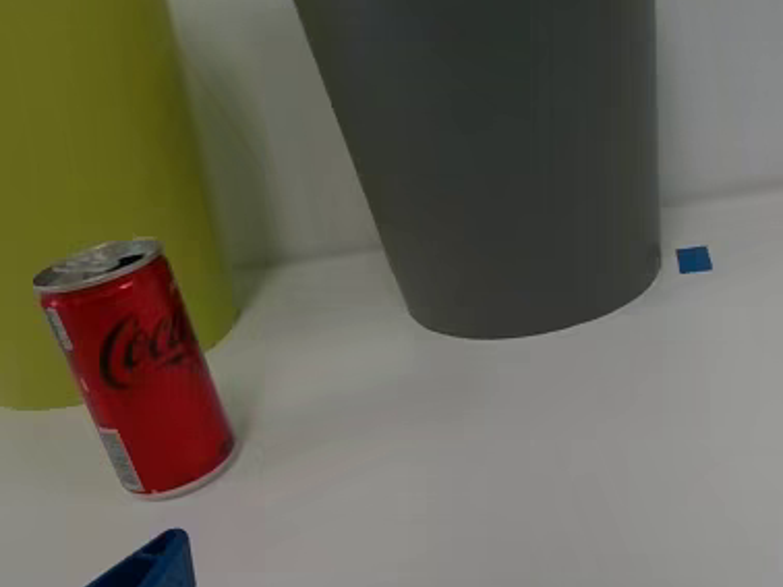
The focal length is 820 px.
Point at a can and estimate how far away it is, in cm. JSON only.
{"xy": [135, 370], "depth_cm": 32.8}
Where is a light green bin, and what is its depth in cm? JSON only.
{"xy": [96, 162], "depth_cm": 41.9}
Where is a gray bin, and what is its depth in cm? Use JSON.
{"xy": [498, 98], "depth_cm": 37.3}
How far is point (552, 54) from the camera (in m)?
0.37
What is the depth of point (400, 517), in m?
0.31
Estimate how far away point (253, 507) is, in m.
0.34
